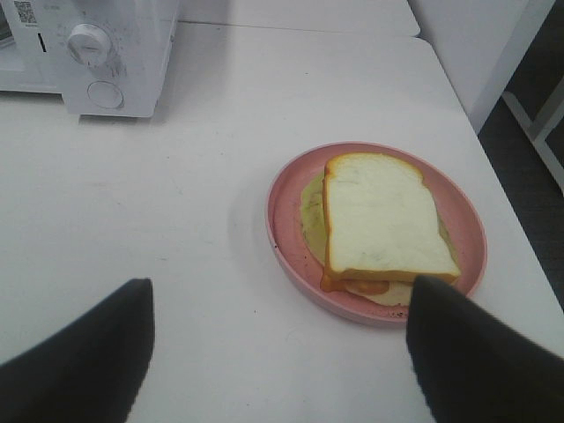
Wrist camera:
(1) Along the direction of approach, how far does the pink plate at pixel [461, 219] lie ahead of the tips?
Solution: Around 11.7 inches to go.
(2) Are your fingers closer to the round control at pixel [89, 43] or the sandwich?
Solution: Go with the sandwich.
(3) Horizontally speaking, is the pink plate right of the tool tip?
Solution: Yes.
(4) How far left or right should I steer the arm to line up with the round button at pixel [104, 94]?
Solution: Close to 7.3 inches left.
